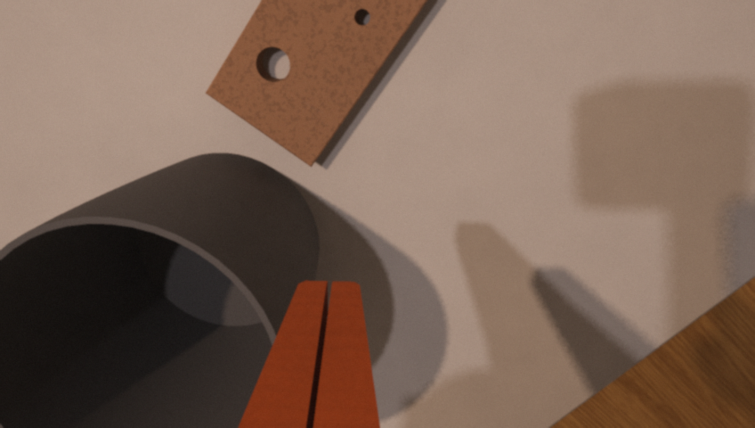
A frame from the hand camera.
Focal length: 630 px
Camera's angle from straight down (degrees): 19
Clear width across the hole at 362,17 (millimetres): 5
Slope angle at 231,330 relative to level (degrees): 84
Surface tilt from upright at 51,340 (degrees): 3
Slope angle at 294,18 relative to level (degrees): 0
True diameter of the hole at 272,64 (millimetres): 11
